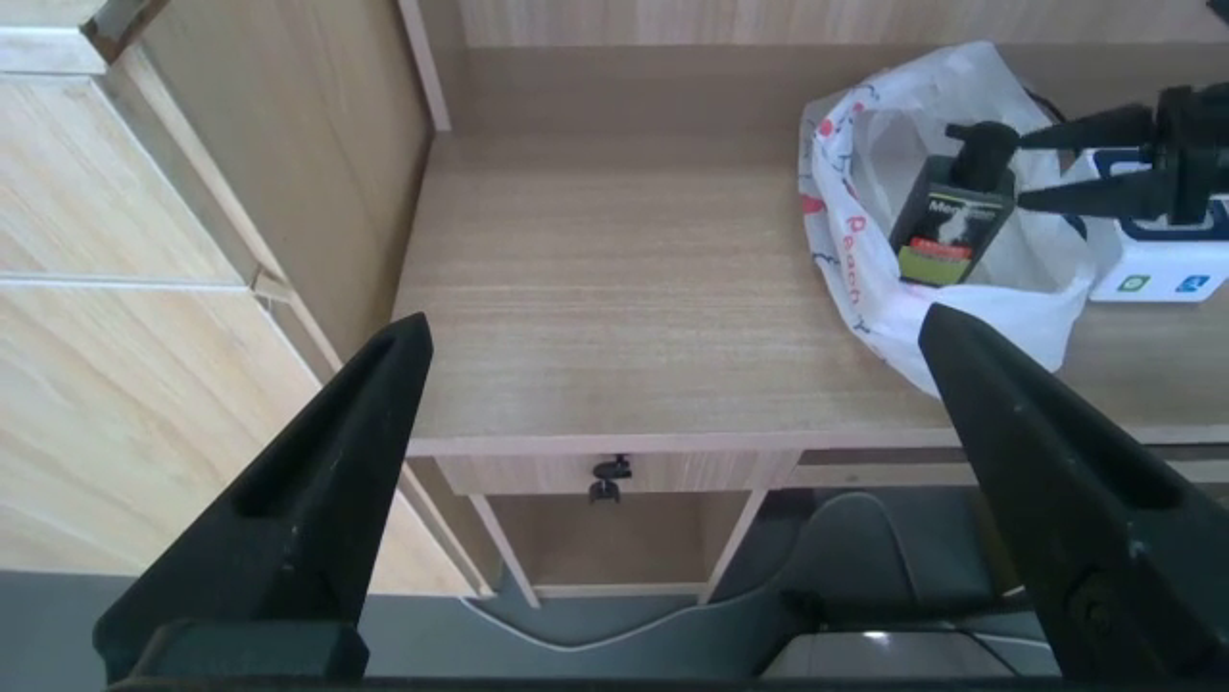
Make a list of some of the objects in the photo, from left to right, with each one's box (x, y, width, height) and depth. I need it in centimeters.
1. wooden cabinet: [0, 0, 494, 596], 31.3 cm
2. wooden cabinet: [394, 0, 835, 602], 46.6 cm
3. white plastic bag: [799, 42, 296, 354], 57.0 cm
4. white box: [1064, 150, 165, 152], 45.5 cm

